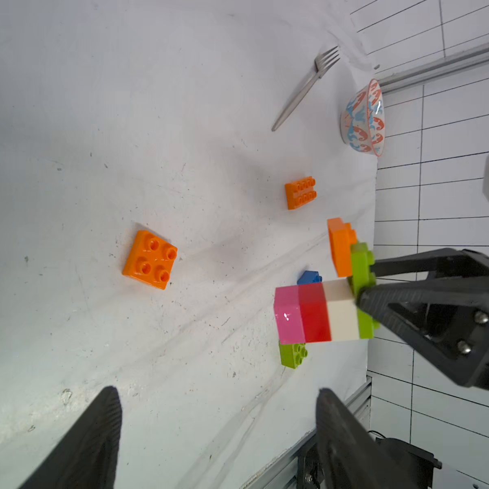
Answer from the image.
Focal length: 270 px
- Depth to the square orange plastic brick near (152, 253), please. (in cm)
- 19 cm
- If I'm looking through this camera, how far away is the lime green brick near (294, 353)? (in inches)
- 13 in
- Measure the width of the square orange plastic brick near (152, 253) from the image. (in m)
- 0.03 m
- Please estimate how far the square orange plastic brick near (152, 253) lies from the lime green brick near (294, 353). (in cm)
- 23 cm
